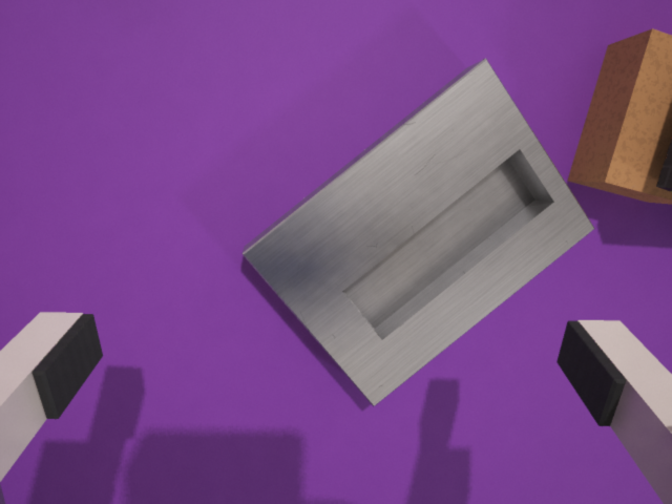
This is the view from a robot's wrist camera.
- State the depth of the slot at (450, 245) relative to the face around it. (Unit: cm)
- about 1.1 cm
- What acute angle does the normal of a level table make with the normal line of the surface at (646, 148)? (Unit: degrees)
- about 0°
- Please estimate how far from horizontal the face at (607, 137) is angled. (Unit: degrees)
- about 90°
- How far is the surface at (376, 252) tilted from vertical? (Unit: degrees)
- about 90°
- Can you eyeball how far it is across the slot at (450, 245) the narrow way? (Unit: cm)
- about 2.1 cm
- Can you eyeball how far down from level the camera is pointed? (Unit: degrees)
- about 77°
